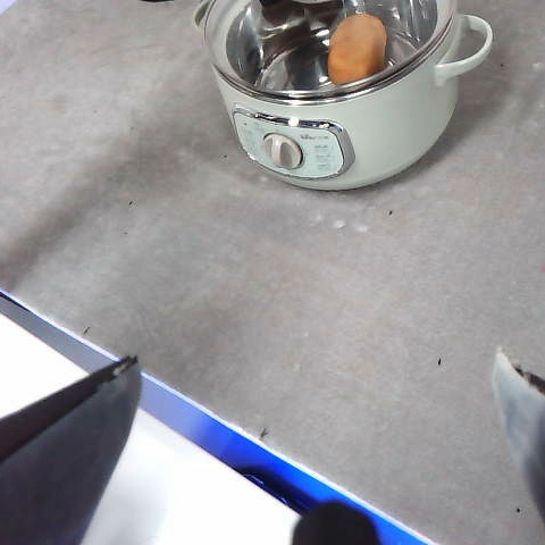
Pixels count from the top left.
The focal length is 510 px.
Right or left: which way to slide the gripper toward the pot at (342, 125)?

right

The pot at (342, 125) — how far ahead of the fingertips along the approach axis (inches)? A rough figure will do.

14 in

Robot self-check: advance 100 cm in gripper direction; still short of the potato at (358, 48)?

no

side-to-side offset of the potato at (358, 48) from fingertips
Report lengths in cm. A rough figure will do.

right by 3 cm

